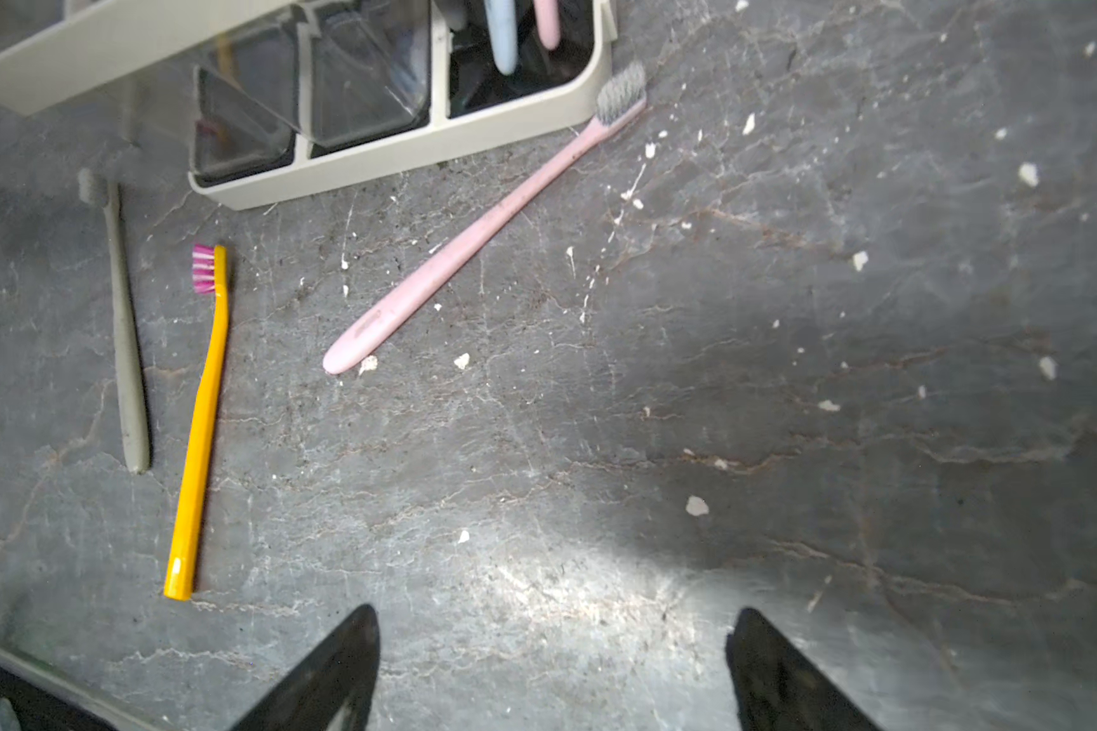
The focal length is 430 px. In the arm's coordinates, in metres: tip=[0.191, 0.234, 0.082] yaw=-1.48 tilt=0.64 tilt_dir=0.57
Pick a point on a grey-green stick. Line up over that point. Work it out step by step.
Grey-green stick: pixel (99, 194)
Where the gripper would land: (625, 541)
Offset right in the image ~ -0.330 m
Offset up in the image ~ 0.174 m
Image right, in the arm's axes = (cos(yaw), sin(yaw)) = (cos(-1.48), sin(-1.48)) = (0.091, -0.996)
Image up, in the arm's axes = (-sin(yaw), cos(yaw)) = (0.996, 0.091)
Move = offset right * image right + offset up * image up = -0.330 * (0.091, -0.996) + 0.174 * (0.996, 0.091) = (0.143, 0.345) m
New position = tip + move = (0.191, 0.234) + (0.143, 0.345) = (0.334, 0.579) m
Distance to move = sqrt(0.143**2 + 0.345**2) = 0.373 m
Lined up to begin with (within 0.02 m)? 0.373 >= 0.02, so no
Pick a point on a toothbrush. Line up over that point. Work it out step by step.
Toothbrush: pixel (624, 93)
Where the gripper would land: (625, 541)
Offset right in the image ~ 0.003 m
Offset up in the image ~ 0.160 m
Image right, in the arm's axes = (cos(yaw), sin(yaw)) = (cos(-1.48), sin(-1.48)) = (0.091, -0.996)
Image up, in the arm's axes = (-sin(yaw), cos(yaw)) = (0.996, 0.091)
Move = offset right * image right + offset up * image up = 0.003 * (0.091, -0.996) + 0.160 * (0.996, 0.091) = (0.160, 0.012) m
New position = tip + move = (0.191, 0.234) + (0.160, 0.012) = (0.351, 0.246) m
Distance to move = sqrt(0.160**2 + 0.012**2) = 0.160 m
Lined up to begin with (within 0.02 m)? 0.160 >= 0.02, so no
